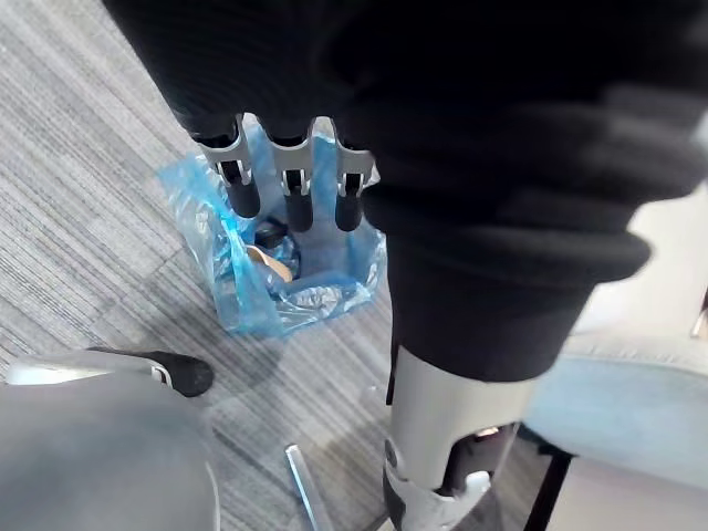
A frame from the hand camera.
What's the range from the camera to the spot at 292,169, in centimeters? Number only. 15.2
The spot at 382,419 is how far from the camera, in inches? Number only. 26.1
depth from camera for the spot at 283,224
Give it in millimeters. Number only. 550
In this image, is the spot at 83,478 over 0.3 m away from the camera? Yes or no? no
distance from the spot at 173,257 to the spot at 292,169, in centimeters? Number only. 45.4
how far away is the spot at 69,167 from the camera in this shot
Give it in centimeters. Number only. 47.4
